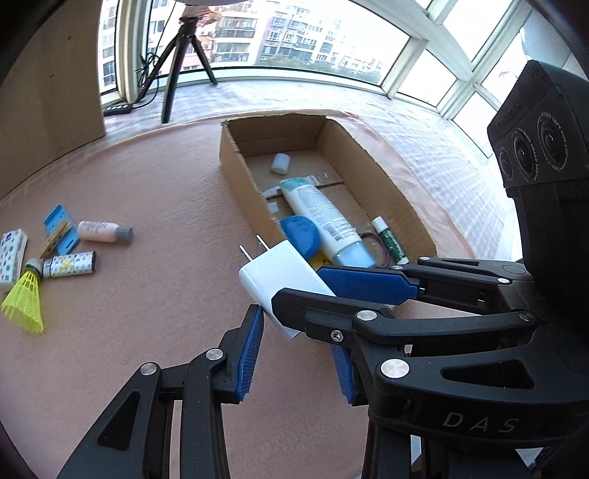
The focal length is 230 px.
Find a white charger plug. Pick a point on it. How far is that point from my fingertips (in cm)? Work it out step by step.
Where the fingertips would meet: pixel (295, 310), depth ≈ 13.1 cm
White charger plug: pixel (279, 268), depth ≈ 11.4 cm
Forward = object depth − fingertip depth = 11.4 − 13.1 = -1.7 cm
Right of the fingertips ≈ -0.8 cm
Down from the fingertips ≈ -2.6 cm
Total distance = √(forward² + right² + down²) = √((-1.7)² + (-0.8)² + (-2.6)²) = 3.2 cm
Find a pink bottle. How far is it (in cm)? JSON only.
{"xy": [117, 231], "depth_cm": 17.5}
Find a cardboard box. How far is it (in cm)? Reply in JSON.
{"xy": [322, 150], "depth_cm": 32.9}
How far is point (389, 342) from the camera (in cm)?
5.6
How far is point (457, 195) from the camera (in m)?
0.483
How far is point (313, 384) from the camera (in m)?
0.185
